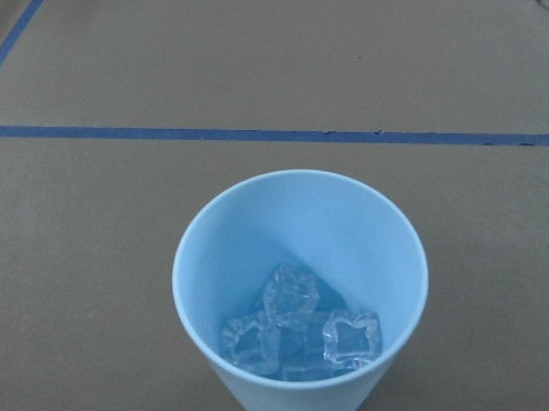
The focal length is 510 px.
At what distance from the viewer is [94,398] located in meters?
0.218

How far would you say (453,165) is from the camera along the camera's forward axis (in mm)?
294

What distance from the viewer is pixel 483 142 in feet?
1.000

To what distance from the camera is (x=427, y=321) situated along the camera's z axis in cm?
23.2

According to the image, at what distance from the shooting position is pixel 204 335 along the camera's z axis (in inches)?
6.84

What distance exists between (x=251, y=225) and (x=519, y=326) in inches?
5.32

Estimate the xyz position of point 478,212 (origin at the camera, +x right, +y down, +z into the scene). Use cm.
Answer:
(11.0, 0.4, 27.1)

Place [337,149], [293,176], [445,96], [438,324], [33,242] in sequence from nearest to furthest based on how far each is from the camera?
[293,176]
[438,324]
[33,242]
[337,149]
[445,96]

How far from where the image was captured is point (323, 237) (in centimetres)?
19.9

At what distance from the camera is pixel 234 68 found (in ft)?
1.188

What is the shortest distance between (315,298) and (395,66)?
0.213 metres

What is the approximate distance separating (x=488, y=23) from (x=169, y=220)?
0.936 feet

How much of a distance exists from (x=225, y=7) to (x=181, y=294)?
0.322 m

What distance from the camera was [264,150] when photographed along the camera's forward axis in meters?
0.308

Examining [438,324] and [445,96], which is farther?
[445,96]

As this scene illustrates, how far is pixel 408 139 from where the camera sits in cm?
30.9

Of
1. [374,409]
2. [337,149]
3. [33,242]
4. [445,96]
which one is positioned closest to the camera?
[374,409]

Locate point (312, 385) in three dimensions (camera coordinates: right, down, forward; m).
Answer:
(0.010, 0.048, 0.134)

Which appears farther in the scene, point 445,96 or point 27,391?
point 445,96

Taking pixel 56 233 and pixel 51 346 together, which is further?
pixel 56 233

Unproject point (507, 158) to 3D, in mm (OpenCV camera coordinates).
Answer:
(136, -28, 296)

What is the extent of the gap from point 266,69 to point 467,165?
153 millimetres

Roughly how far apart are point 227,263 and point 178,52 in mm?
236
